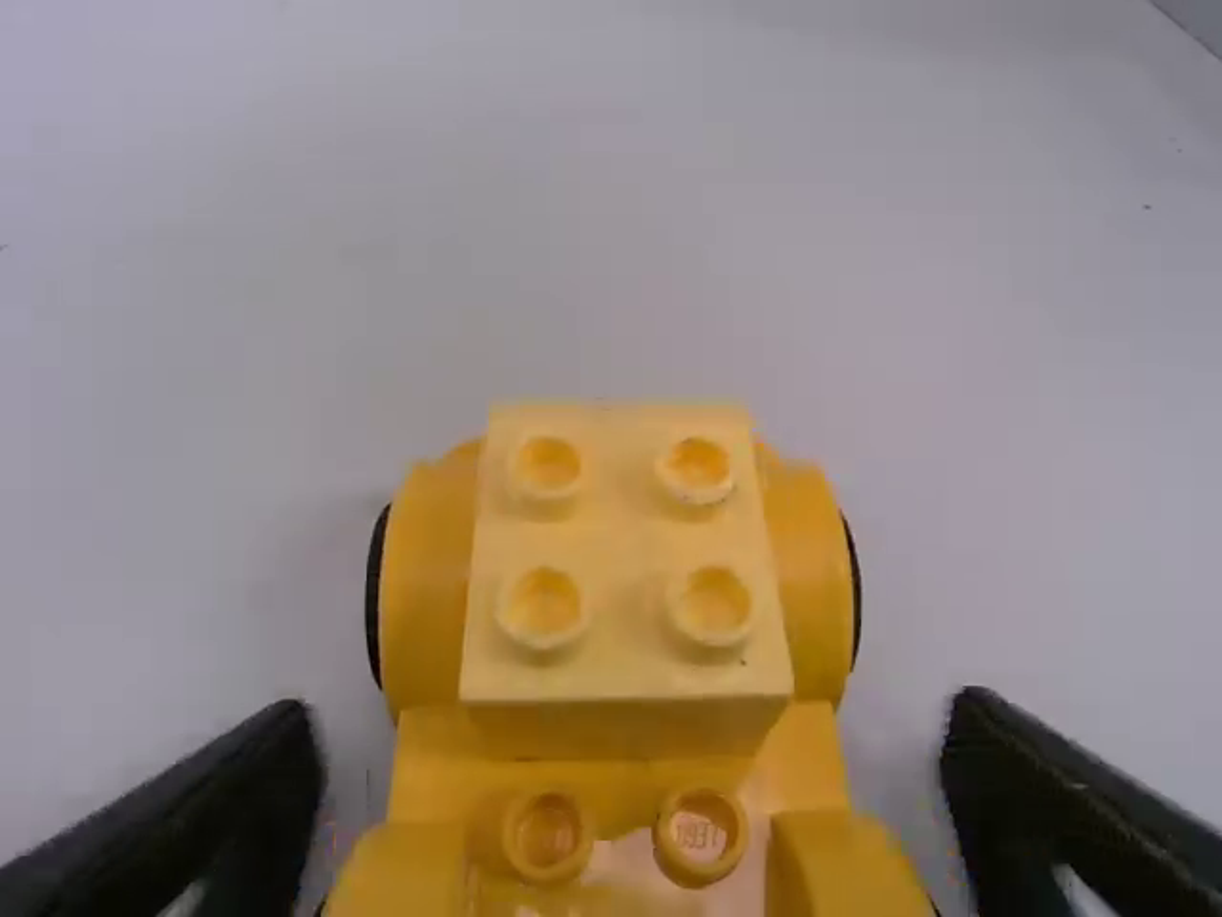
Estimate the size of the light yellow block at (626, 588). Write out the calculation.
Physical span: about 3.9 cm
Edge pixels: (626, 405), (626, 755)
Span in the image = 755 - 405 = 350 px
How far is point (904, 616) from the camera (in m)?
0.121
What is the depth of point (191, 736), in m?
0.102
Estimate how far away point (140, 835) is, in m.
0.062
